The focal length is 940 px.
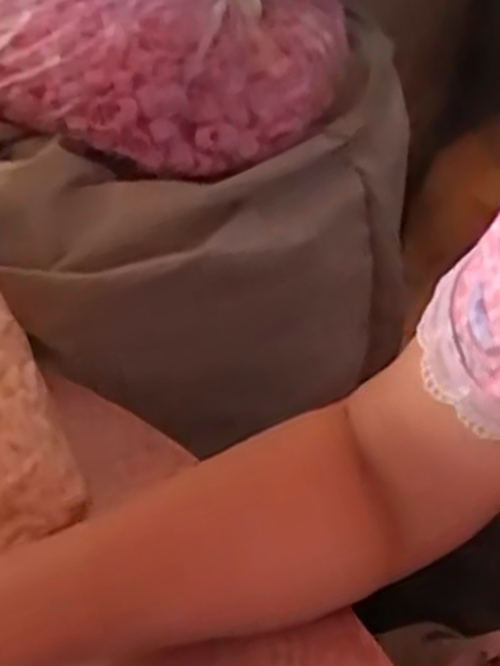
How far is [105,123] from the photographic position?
587mm

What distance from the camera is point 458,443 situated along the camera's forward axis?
385 mm

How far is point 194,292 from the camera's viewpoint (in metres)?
0.594

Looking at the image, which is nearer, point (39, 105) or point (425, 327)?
point (425, 327)

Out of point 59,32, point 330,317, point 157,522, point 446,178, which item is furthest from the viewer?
point 446,178

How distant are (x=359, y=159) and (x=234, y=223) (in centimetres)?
13.3

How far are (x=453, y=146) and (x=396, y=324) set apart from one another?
521mm

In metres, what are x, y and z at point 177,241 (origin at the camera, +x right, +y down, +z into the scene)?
(-0.045, -0.057, 0.596)

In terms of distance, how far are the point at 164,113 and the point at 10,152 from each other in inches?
3.85

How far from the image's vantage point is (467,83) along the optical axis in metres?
1.198

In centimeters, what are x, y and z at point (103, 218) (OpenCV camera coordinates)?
(-8.8, -6.8, 58.0)

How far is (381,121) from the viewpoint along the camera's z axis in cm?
72.3

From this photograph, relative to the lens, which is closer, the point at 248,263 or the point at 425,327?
the point at 425,327

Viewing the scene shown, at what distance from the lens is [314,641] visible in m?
0.386

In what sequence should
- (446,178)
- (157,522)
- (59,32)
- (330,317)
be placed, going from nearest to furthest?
(157,522)
(59,32)
(330,317)
(446,178)

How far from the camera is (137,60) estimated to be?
1.918ft

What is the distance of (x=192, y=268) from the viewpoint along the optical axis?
1.919 ft

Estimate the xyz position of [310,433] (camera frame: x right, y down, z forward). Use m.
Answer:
(0.026, 0.043, 0.396)

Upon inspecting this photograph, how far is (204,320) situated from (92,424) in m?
0.138

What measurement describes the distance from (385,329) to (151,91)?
29.4cm

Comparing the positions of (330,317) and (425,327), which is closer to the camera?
(425,327)

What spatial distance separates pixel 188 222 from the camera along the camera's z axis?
0.601 m

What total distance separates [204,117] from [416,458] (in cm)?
30.5
